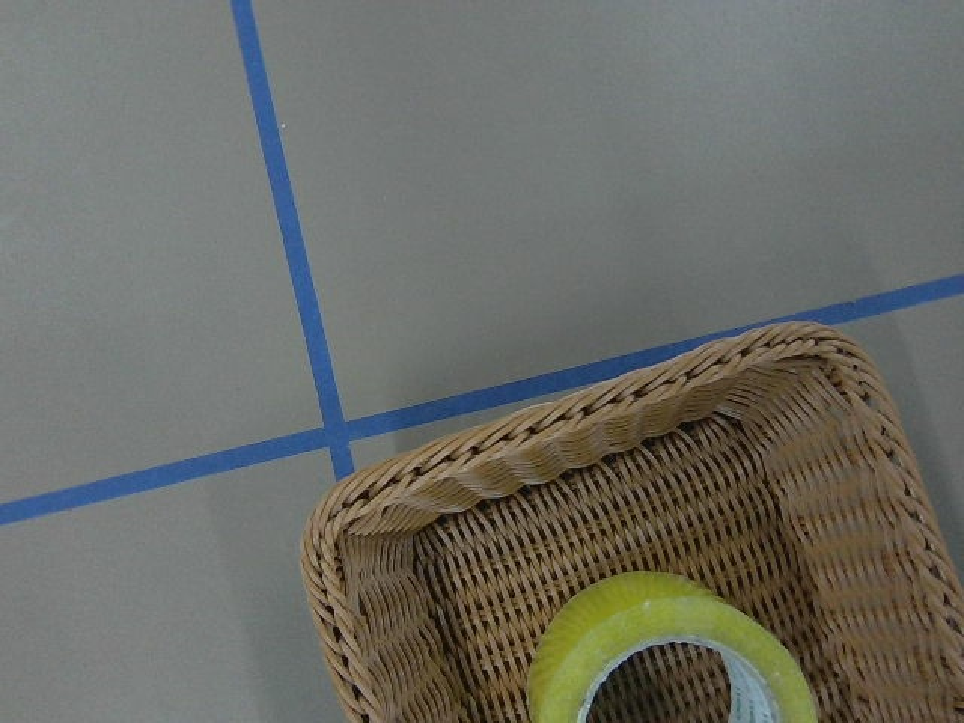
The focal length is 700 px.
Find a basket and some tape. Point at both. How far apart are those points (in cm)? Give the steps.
Basket: at (744, 466), depth ≈ 33.4 cm
Tape: at (630, 613), depth ≈ 28.0 cm
Offset across the image ≈ 8.4 cm
Depth offset = 33.4 − 28.0 = 5.4 cm
Straight-line distance = √(offset across the image² + depth offset²) = √(8.4² + 5.4²) = 10.0 cm
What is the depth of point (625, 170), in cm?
36.7
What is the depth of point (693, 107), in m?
0.37
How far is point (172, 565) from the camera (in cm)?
34.3
